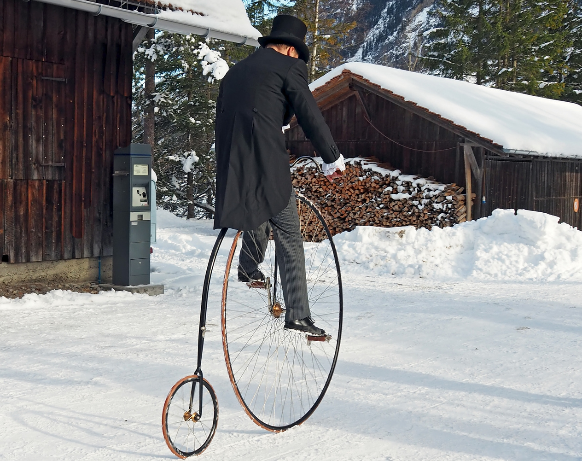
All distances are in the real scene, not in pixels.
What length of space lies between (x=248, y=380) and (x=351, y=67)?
13.8 m

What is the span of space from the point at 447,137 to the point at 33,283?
11.1m

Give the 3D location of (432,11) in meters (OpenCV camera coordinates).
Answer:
(8.28, -12.83, 38.26)

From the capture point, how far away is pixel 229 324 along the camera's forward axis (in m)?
6.84

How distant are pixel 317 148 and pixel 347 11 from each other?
34.1 metres

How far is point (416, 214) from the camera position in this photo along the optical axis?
16165 mm

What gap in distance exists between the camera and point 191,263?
11647 millimetres

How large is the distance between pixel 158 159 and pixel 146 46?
576 cm

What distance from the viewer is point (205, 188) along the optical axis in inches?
1137

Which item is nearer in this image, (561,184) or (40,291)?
(40,291)

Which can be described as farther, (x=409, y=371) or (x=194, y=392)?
(x=409, y=371)

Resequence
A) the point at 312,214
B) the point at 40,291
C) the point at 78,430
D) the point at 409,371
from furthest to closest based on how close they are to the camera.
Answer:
the point at 312,214 > the point at 40,291 > the point at 409,371 > the point at 78,430

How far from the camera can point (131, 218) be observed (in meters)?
8.51

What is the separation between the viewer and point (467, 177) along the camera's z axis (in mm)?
15506

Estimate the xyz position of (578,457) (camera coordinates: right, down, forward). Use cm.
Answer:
(155, 122, 348)

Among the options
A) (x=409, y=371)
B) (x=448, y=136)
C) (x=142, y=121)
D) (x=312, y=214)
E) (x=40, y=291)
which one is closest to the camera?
(x=409, y=371)

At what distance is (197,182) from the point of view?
2675 cm

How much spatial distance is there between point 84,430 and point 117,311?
3783 millimetres

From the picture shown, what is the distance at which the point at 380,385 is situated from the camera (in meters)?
4.77

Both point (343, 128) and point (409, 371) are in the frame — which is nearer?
point (409, 371)

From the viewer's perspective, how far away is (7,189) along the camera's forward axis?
8.13 m

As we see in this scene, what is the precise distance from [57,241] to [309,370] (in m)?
4.89

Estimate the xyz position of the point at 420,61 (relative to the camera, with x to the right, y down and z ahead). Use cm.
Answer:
(760, -991, 3823)
